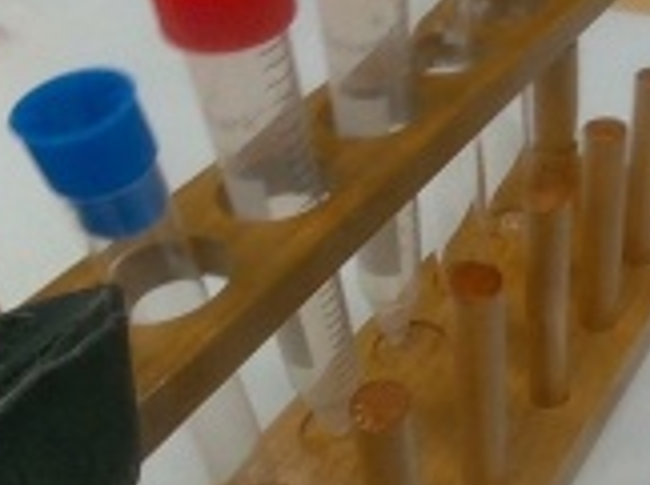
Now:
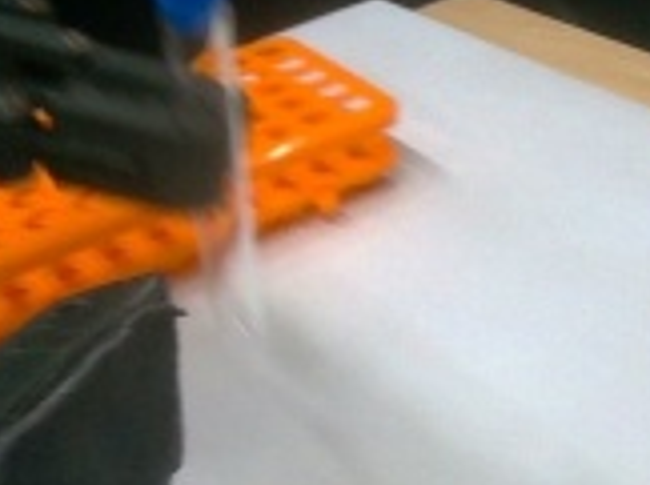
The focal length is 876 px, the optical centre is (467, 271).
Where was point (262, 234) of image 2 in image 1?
out of view
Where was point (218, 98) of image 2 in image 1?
moved
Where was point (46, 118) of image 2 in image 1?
moved
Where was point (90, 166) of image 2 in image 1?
moved
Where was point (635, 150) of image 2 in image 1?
out of view
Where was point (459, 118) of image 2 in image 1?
out of view
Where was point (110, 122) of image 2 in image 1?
out of view
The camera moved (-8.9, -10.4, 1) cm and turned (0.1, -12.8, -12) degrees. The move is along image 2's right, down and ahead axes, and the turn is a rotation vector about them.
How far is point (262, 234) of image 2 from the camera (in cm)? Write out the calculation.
Same point in image 1: out of view, so can't triangulate
Depth by eye ≈ 43.9 cm
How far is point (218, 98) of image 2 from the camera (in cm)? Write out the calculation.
Same point in image 1: it moved, so can't triangulate
Depth by eye ≈ 19.7 cm
